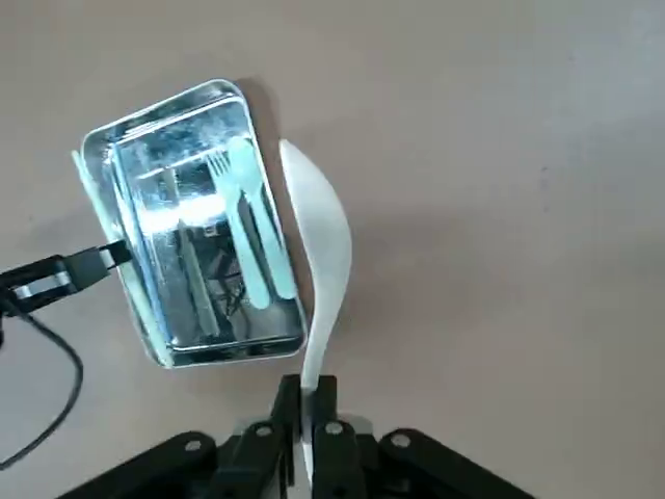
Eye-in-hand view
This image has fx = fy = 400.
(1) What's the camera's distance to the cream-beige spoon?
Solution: 14.4 cm
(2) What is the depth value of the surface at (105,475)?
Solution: 9.2 cm
